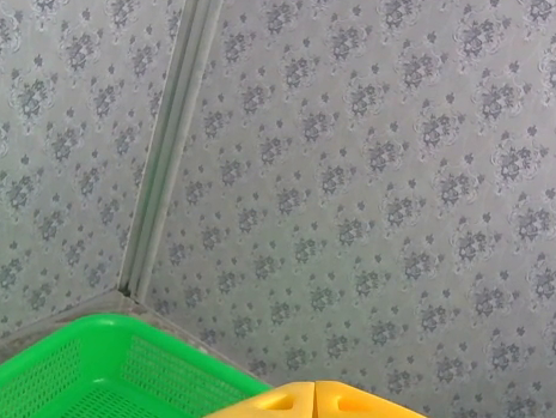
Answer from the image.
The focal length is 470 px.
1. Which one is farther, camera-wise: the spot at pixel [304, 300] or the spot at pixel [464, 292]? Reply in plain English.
Checking the spot at pixel [304, 300] against the spot at pixel [464, 292], the farther from the camera turns out to be the spot at pixel [304, 300].
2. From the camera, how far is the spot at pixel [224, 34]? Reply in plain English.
The spot at pixel [224, 34] sits 778 millimetres from the camera.
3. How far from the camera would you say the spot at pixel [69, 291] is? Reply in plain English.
From where the picture was taken, the spot at pixel [69, 291] is about 819 millimetres away.
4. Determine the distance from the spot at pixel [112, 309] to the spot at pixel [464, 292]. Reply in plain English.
Measured point to point, the spot at pixel [112, 309] and the spot at pixel [464, 292] are 614 millimetres apart.
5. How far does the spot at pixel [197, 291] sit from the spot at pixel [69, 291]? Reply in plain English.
From the spot at pixel [69, 291] to the spot at pixel [197, 291] it is 220 millimetres.
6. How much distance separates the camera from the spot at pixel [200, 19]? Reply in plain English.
The spot at pixel [200, 19] sits 765 millimetres from the camera.
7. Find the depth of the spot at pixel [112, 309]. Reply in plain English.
Along the camera's viewing axis, the spot at pixel [112, 309] is 871 millimetres out.
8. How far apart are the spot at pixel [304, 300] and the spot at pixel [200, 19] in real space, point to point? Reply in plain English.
The direct distance between the spot at pixel [304, 300] and the spot at pixel [200, 19] works out to 486 millimetres.
